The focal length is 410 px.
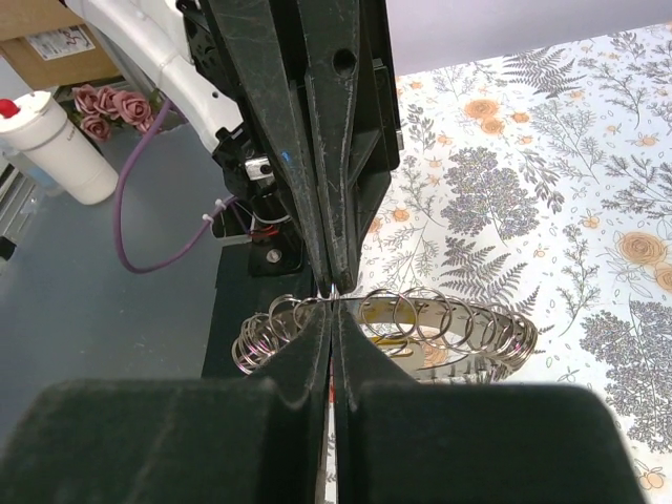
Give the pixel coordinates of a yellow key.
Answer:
[391, 341]

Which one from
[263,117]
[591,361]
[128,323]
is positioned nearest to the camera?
[263,117]

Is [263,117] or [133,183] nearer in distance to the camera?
[263,117]

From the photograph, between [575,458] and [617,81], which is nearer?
[575,458]

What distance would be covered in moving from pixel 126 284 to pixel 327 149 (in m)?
0.496

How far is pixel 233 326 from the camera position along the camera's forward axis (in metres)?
0.469

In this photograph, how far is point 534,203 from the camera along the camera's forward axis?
1.531 ft

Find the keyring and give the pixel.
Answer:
[478, 359]

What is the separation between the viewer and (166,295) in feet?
1.706

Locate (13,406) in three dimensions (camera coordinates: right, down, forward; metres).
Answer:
(-0.381, 0.177, 0.481)

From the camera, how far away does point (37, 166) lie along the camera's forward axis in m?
0.647

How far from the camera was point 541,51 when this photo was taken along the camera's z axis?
61.8 cm

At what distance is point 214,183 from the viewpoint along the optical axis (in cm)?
62.2

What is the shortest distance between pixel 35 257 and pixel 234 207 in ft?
1.103

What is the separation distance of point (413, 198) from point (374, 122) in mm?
344

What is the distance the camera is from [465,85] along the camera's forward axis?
0.613 m

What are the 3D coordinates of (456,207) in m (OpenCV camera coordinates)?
(0.142, -0.058, 0.489)

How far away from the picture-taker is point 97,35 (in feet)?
2.406

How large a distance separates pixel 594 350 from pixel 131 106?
2.420ft
